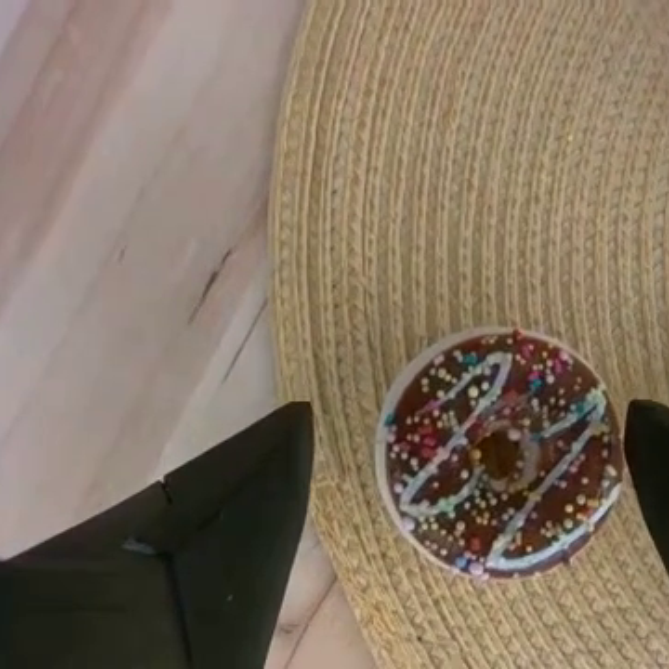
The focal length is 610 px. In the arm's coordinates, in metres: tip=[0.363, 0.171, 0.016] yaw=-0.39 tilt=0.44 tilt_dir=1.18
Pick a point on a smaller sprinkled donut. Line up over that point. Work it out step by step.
Smaller sprinkled donut: at (497, 435)
Spot straight below the gripper: (485, 434)
Error right in the picture: about 0.002 m
Error up in the picture: about 0.000 m
Picture right, in the arm's axes = (cos(yaw), sin(yaw)) = (cos(-0.39), sin(-0.39)) = (0.925, -0.380)
Picture up, in the arm's axes = (-sin(yaw), cos(yaw)) = (0.380, 0.925)
Move = error right * picture right + error up * picture up = 0.002 * (0.925, -0.380) + 0.000 * (0.380, 0.925) = (0.002, -0.001) m
Target = tip + move = (0.363, 0.171) + (0.002, -0.001) = (0.365, 0.170) m
Length of the move = sqrt(0.002^2 + (-0.001)^2) = 0.002 m
Lined up before moving (within 0.02 m)? 0.002 < 0.02, so yes
